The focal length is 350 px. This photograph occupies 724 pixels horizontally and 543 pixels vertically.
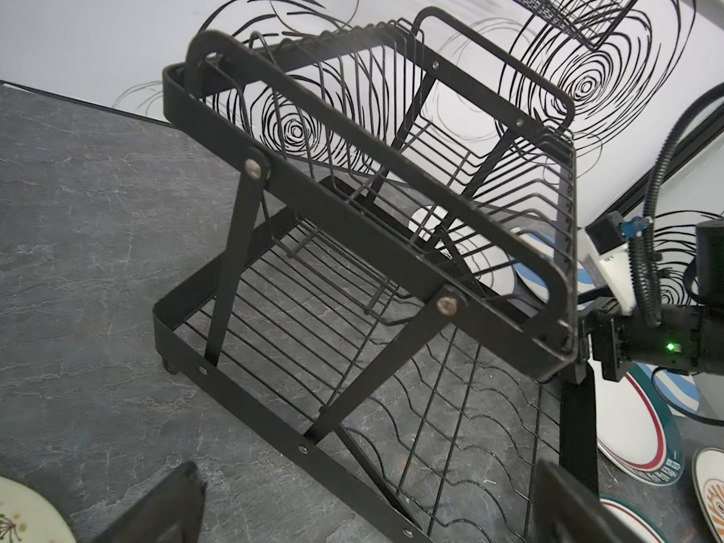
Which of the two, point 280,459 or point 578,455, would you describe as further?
point 578,455

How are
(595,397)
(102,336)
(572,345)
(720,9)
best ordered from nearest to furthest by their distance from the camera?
(572,345) < (102,336) < (595,397) < (720,9)

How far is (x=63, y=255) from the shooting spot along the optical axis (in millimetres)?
338

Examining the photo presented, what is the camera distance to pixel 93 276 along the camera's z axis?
338 mm

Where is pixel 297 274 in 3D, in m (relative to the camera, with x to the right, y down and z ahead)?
(-0.077, 0.004, 0.424)

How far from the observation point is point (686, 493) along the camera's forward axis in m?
0.46

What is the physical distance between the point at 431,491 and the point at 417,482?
0.050 feet

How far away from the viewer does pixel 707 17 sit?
524mm

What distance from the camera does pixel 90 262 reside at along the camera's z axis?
344 millimetres

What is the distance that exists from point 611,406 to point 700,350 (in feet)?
0.74

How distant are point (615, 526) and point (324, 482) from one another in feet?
0.88

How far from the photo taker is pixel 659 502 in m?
0.43

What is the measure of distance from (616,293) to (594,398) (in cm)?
14.2

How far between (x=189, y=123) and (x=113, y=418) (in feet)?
0.76

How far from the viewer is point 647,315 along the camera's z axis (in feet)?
1.05

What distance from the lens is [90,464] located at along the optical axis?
0.26 metres

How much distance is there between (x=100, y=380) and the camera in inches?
11.49

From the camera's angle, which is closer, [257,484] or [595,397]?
[257,484]

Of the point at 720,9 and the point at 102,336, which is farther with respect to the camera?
the point at 720,9

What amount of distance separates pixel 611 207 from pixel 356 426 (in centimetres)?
80.2

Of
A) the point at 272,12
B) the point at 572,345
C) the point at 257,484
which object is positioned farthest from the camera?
the point at 272,12

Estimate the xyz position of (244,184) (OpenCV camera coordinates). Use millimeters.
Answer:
(-56, -39, 172)

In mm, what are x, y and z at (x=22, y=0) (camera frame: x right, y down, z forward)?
(-375, -281, 400)
